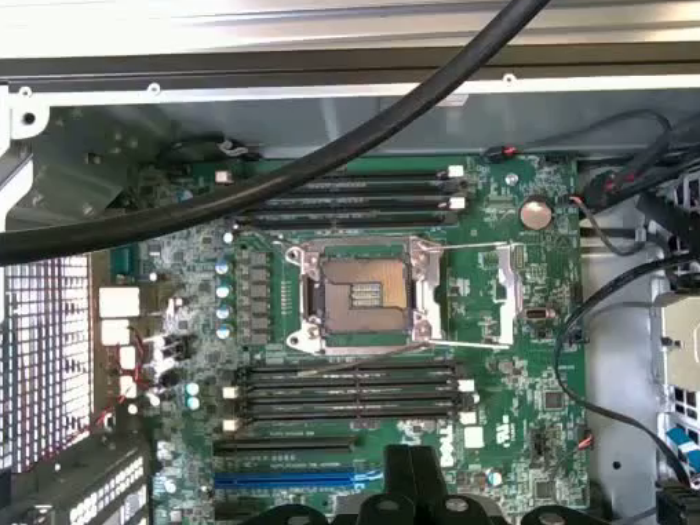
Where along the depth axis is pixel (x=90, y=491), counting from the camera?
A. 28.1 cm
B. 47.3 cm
A

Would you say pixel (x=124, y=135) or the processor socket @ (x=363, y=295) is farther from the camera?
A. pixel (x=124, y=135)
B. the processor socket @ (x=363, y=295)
B

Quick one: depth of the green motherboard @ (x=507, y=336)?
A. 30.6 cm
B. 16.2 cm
A

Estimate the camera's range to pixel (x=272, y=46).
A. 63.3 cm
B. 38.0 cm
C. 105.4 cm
B

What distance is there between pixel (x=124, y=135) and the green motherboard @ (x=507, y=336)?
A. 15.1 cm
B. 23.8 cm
B

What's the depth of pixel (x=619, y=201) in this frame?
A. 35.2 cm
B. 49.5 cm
A

